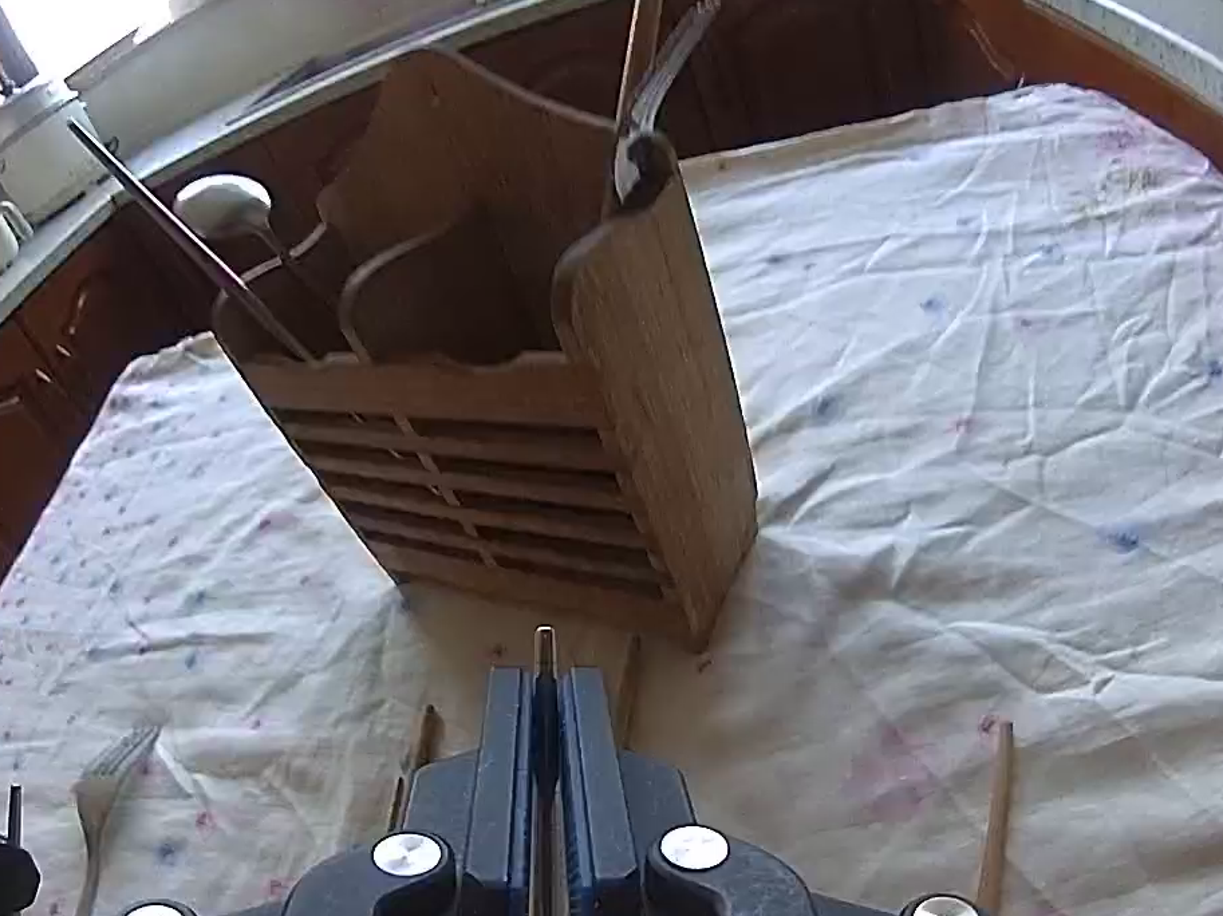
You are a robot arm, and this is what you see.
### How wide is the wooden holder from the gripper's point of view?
7.5 inches

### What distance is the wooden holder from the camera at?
8.3 inches

